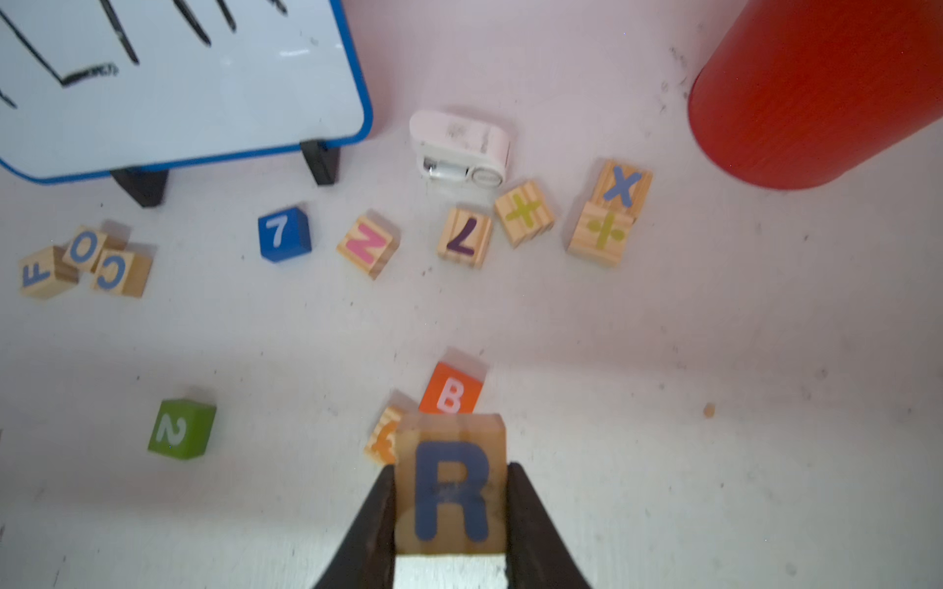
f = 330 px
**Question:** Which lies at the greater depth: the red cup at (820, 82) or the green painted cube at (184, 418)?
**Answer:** the green painted cube

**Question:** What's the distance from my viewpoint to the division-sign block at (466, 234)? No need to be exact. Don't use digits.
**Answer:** twenty-two centimetres

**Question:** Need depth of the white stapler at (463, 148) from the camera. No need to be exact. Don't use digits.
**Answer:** twenty-one centimetres

